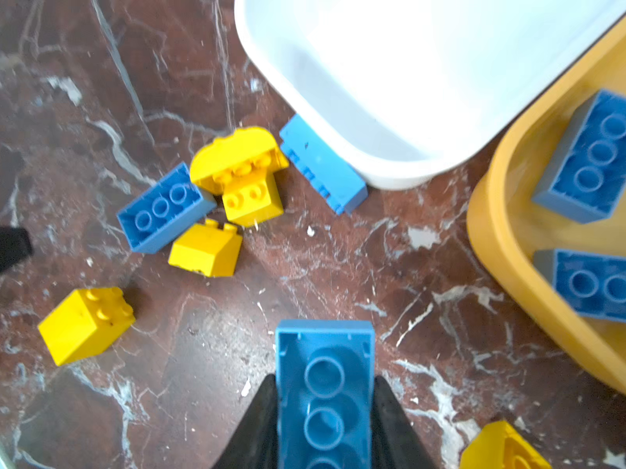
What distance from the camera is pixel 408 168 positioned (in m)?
0.122

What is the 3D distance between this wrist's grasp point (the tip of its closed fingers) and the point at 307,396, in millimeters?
12

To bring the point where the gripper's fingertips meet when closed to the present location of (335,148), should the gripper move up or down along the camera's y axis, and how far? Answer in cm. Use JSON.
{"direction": "up", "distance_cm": 9.0}

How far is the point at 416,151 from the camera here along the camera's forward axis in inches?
7.22

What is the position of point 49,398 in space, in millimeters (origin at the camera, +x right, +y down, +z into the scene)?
(-212, 124, 219)

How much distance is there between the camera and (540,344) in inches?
6.21

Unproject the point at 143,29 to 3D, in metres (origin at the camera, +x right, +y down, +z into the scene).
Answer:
(-0.155, -0.177, 0.248)

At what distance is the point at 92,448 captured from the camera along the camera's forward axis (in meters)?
0.206

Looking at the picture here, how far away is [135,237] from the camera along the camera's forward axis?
0.655 ft

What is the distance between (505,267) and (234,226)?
0.554 feet

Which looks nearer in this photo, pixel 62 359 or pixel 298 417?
pixel 298 417

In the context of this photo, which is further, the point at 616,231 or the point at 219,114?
the point at 219,114

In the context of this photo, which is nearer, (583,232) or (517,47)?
(583,232)

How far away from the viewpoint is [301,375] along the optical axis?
0.084 metres

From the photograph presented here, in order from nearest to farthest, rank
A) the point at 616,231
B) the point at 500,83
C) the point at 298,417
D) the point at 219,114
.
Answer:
the point at 298,417 → the point at 616,231 → the point at 500,83 → the point at 219,114

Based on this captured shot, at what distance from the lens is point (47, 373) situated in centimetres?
22.3

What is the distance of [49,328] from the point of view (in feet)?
0.622

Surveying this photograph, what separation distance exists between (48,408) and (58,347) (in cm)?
7.7

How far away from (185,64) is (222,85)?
43 mm

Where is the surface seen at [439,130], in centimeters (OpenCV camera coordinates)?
(8.8, -6.8, 18.2)

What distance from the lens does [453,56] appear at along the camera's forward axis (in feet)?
0.614

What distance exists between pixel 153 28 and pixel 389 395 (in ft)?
1.062

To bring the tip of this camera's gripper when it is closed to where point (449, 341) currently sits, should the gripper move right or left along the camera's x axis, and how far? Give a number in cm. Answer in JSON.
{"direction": "right", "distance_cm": 8.6}

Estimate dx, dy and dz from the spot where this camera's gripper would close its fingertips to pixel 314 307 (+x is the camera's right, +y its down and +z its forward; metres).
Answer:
(-0.001, -0.002, 0.093)

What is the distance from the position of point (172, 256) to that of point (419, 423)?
189 millimetres

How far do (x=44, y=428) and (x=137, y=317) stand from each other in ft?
0.370

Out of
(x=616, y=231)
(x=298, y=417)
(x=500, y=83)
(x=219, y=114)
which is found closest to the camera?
(x=298, y=417)
